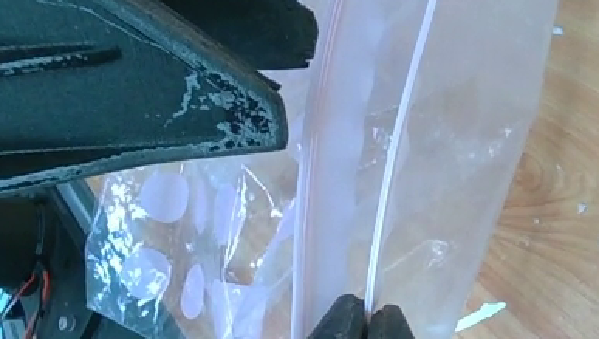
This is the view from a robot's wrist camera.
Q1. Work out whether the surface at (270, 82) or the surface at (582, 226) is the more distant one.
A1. The surface at (582, 226).

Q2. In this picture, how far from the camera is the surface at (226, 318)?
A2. Approximately 28.4 cm.

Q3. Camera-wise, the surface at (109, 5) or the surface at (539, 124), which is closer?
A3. The surface at (109, 5).

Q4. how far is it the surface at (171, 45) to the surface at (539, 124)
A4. Approximately 14.0 cm.

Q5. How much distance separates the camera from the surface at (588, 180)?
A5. Approximately 20.4 cm.

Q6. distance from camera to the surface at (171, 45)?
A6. Approximately 13.0 cm.

